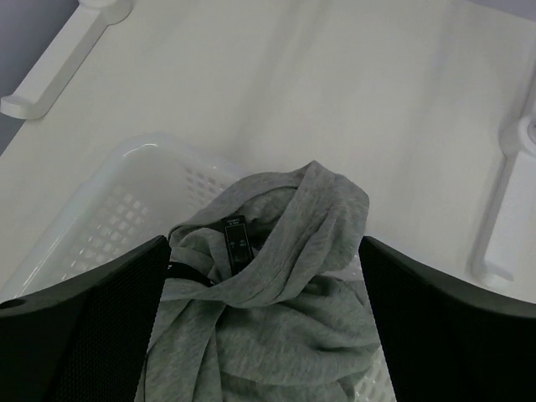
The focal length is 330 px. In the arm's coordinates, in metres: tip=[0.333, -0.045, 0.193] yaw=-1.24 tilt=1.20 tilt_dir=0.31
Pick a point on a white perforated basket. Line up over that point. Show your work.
White perforated basket: at (157, 179)
Where the gripper would land: (261, 263)
Error right in the picture ≈ -0.084 m
Error up in the picture ≈ 0.075 m
Picture right, in the arm's axes = (cos(yaw), sin(yaw)) = (cos(-1.24), sin(-1.24)) = (0.325, -0.946)
Picture up, in the arm's axes = (-sin(yaw), cos(yaw)) = (0.946, 0.325)
Move = error right × picture right + error up × picture up = -0.084 × (0.325, -0.946) + 0.075 × (0.946, 0.325) = (0.044, 0.104) m
Goal = tip + move = (0.333, -0.045) + (0.044, 0.104) = (0.377, 0.059) m
Length of the move = √(0.044² + 0.104²) = 0.113 m
Lined up already (within 0.02 m)? 0.113 ≥ 0.02, so no
